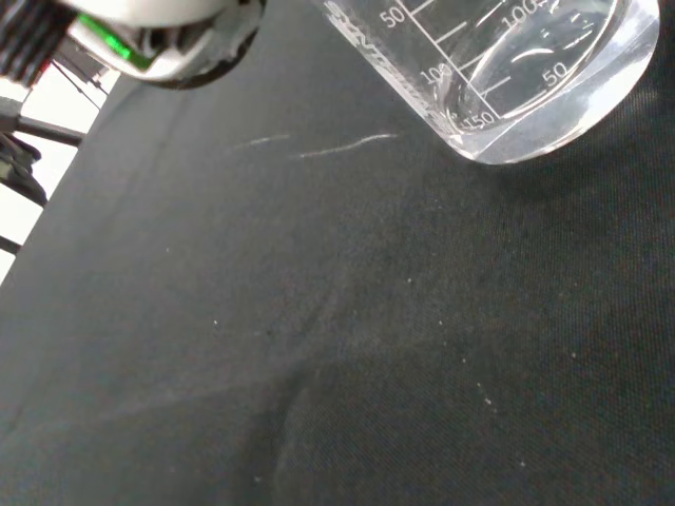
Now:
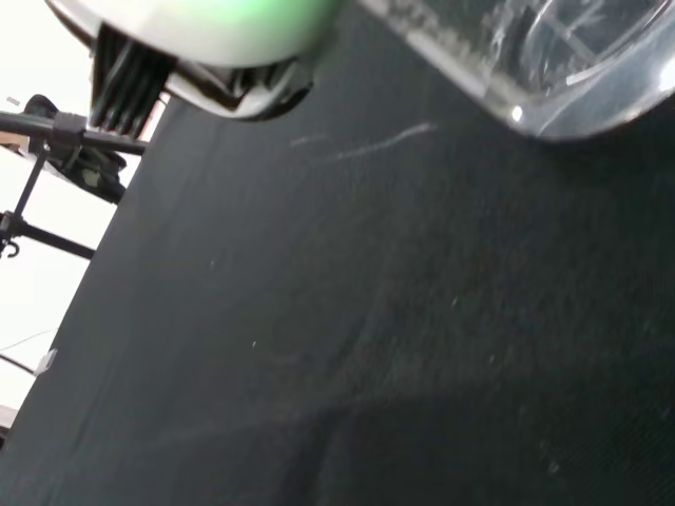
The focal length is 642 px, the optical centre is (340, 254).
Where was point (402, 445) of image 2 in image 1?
[362, 394]
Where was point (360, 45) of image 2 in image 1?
[320, 59]
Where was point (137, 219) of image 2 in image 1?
[78, 208]
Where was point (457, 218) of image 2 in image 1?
[412, 213]
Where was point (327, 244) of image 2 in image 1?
[290, 233]
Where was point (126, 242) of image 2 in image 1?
[64, 231]
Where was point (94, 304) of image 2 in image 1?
[28, 290]
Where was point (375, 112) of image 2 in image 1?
[336, 120]
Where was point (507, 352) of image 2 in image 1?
[453, 317]
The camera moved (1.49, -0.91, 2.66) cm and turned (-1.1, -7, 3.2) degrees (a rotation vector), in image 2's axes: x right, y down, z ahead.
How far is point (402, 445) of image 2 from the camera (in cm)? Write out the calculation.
In image 1: (362, 394)
Lens distortion: small
Without the rotation = (362, 394) rotated by (1.1, 7, -3.2) degrees = (449, 379)
Disparity in y = 379 − 445 = -66 px
Pixels from centre = 379 − 254 = 125 px
Depth = (focal length × move down − pixels from centre × move ahead) ÷ disparity = (642 × (-0.91) − 125 × 2.66) ÷ (-66) = (-584.22 − 332.5) ÷ (-66) = -916.72 ÷ (-66) = 13.9 cm
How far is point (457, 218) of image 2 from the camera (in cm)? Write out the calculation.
In image 1: (412, 213)
Lens distortion: small
Without the rotation = (412, 213) rotated by (1.1, 7, -3.2) degrees = (490, 193)
Disparity in x = 490 − 457 = 33 px
Pixels from centre = 490 − 340 = 150 px
Depth = (focal length × move right − pixels from centre × move ahead) ÷ disparity = (642 × 1.49 − 150 × 2.66) ÷ 33 = (956.58 − 399) ÷ 33 = 557.58 ÷ 33 = 16.9 cm
